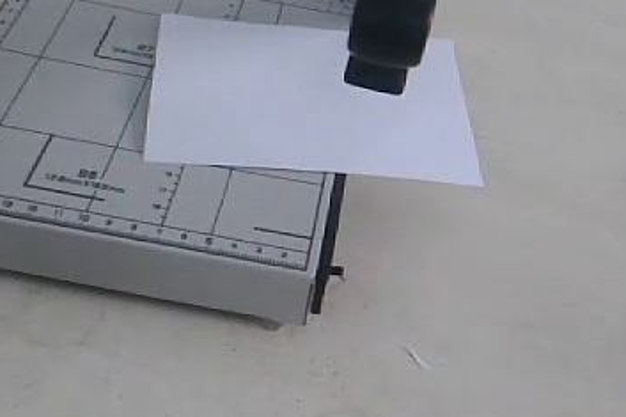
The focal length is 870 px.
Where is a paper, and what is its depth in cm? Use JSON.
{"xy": [247, 94], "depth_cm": 40.9}
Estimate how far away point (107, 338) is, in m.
0.357
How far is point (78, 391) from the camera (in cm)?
33.9
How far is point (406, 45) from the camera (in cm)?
26.9
